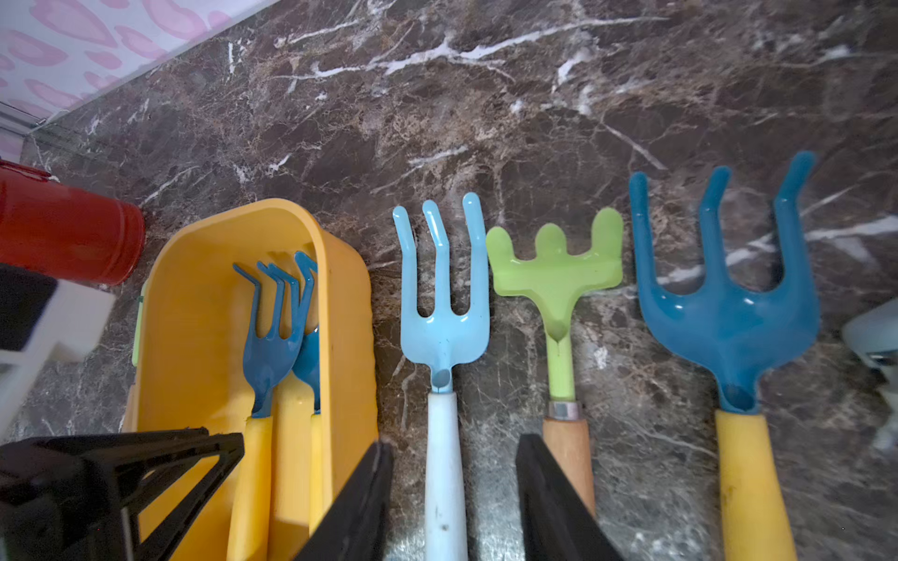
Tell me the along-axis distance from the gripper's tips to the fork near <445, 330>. Approximately 4.2 inches.
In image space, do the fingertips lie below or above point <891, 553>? In the picture, the fingertips are above point <891, 553>.
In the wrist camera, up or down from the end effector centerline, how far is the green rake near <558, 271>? Jog 0.4 inches up.
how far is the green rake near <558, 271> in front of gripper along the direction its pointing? 4.2 inches or so.
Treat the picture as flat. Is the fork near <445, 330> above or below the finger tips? In the picture, the fork near <445, 330> is above the finger tips.
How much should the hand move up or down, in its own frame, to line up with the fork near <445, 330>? Go 1.2 inches down.
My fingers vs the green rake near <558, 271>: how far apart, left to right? About 2.6 inches to the right, I think.
